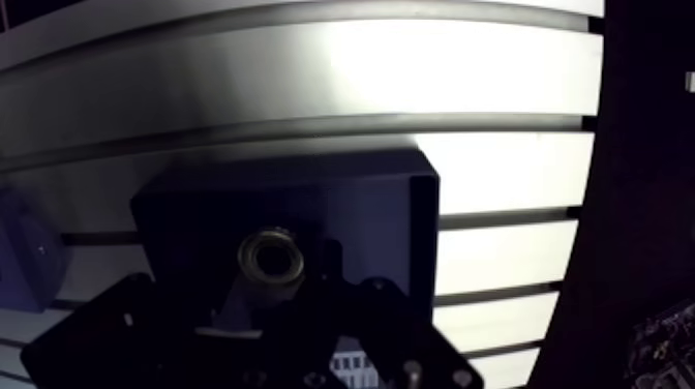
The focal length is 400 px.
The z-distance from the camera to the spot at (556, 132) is 17.0 centimetres.
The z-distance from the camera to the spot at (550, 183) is 18.1 centimetres.
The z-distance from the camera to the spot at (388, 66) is 15.6 centimetres.
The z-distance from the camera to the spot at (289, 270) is 18.2 centimetres.
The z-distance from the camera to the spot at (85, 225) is 18.4 centimetres.
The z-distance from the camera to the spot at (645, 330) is 150.2 centimetres.
